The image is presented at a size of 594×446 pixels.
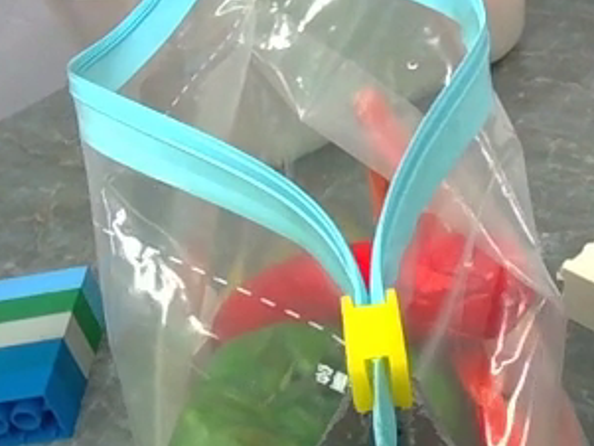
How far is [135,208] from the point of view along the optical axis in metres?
0.18

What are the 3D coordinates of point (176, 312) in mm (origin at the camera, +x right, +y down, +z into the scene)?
(-25, 19, 182)

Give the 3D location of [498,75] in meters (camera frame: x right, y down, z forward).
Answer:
(0.147, -0.105, 0.614)

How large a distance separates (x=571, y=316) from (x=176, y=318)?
0.27m

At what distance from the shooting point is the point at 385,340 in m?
0.11

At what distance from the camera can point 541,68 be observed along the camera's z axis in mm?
612

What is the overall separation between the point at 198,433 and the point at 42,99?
62.6 cm

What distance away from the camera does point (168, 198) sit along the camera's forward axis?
0.17 meters

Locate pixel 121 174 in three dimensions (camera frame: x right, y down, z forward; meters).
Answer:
(-0.035, -0.009, 0.180)

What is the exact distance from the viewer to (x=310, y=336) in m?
0.16

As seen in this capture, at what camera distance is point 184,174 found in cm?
16.7

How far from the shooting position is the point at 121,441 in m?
0.41

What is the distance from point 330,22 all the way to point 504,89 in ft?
1.27

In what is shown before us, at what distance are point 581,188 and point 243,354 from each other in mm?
361

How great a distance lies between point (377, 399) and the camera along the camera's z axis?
11.2 centimetres

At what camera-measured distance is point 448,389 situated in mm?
153

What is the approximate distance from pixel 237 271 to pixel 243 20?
95 mm
